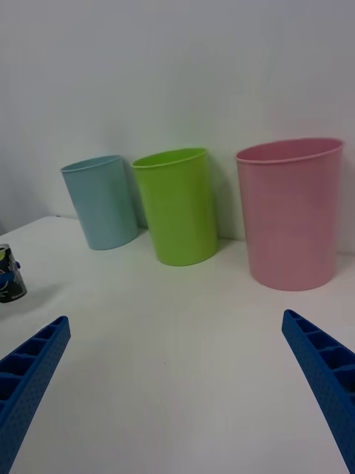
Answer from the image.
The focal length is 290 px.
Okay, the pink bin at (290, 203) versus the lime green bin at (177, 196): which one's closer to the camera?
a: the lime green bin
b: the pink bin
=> b
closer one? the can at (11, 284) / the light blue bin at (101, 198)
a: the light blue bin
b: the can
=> b
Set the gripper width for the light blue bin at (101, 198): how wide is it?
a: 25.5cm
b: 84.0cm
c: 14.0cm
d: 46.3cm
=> c
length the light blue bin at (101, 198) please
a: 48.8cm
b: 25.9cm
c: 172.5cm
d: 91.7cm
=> b
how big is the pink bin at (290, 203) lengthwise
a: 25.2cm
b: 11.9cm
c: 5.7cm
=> a
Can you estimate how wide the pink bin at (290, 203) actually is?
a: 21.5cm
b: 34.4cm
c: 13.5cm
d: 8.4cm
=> c
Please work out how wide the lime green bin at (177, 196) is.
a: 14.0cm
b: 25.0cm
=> a
